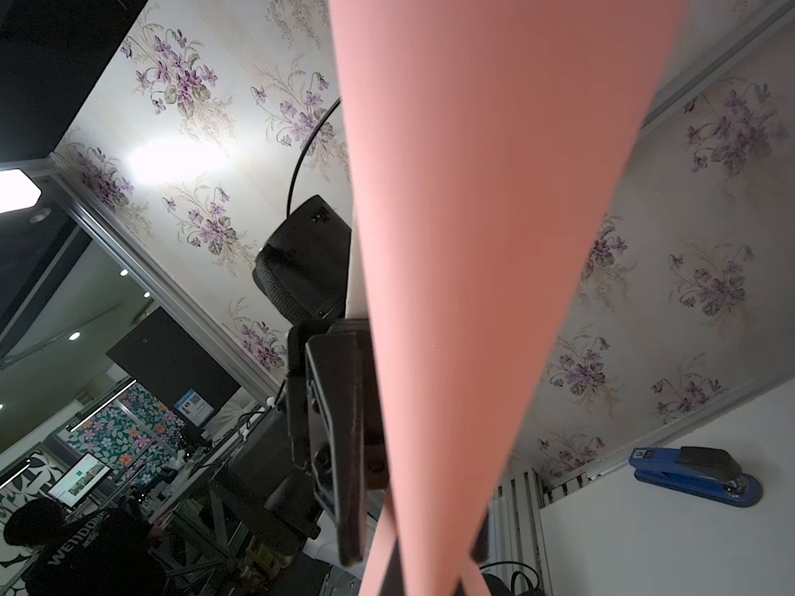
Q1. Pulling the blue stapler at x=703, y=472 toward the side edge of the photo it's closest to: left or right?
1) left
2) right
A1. 2

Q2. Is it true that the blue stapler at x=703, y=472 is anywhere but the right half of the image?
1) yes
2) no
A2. 2

